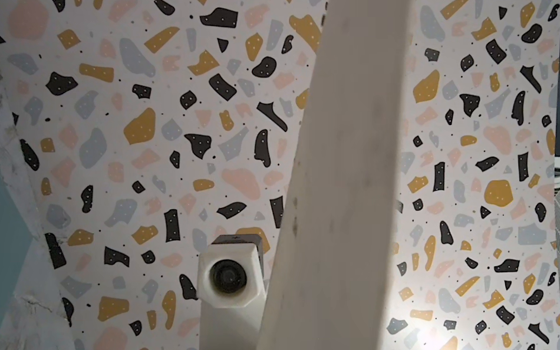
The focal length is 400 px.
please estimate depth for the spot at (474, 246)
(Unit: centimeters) 75.6 centimeters
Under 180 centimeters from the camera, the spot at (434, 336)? Yes
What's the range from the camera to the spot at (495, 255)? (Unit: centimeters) 76.2 centimeters
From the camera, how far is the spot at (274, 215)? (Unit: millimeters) 708 millimeters
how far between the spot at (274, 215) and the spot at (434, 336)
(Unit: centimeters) 40.8 centimeters
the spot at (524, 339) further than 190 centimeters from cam No
